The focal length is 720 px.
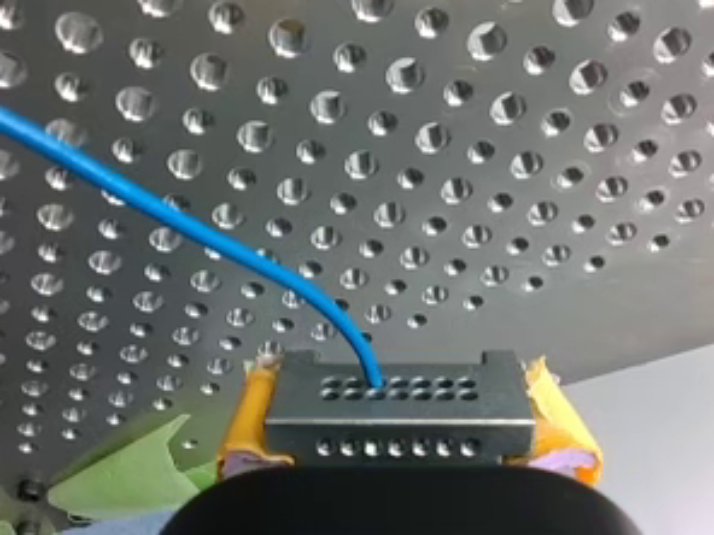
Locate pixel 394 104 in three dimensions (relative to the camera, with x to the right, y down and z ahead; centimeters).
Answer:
(0.9, -4.0, 17.9)

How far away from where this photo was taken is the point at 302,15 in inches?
6.34

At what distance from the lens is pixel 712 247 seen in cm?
22.8

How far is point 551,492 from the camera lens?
0.080 m

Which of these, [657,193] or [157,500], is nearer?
[657,193]

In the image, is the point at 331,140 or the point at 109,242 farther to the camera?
the point at 109,242

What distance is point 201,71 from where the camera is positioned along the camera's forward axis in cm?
17.1

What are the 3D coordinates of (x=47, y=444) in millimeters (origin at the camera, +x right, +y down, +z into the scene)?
(-120, 69, 286)

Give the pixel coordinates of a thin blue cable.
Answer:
(114, 184)

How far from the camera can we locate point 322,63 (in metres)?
0.170

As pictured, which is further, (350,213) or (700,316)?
(700,316)

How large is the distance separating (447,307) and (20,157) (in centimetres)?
13.3

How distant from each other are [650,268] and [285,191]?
0.122 meters

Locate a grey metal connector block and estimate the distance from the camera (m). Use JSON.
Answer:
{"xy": [401, 425], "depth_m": 0.108}

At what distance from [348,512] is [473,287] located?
0.162 metres

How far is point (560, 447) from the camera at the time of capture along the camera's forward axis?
0.363ft

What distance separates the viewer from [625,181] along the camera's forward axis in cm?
20.5

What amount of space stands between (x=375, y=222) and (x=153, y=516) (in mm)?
209

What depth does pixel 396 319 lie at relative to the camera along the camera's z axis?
0.243m
